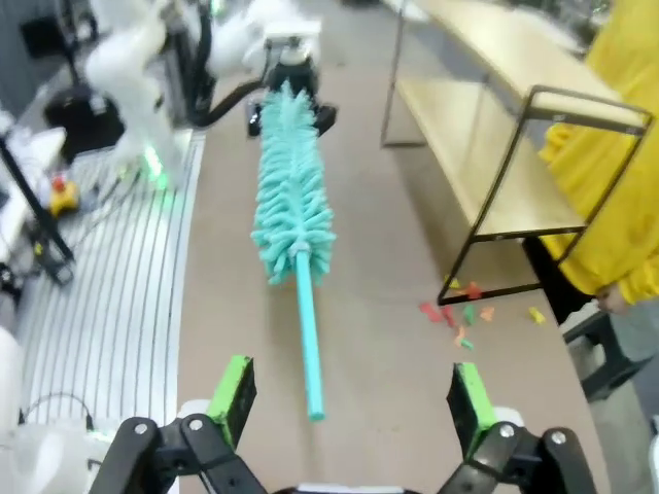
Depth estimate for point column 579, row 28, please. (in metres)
The camera is 2.25m from point column 579, row 28.
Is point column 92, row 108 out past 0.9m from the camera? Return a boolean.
true
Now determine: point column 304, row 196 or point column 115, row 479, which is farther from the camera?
Point column 304, row 196 is the more distant one.
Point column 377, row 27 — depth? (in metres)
3.26m, roughly.
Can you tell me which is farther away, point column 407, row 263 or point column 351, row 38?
It would be point column 351, row 38.
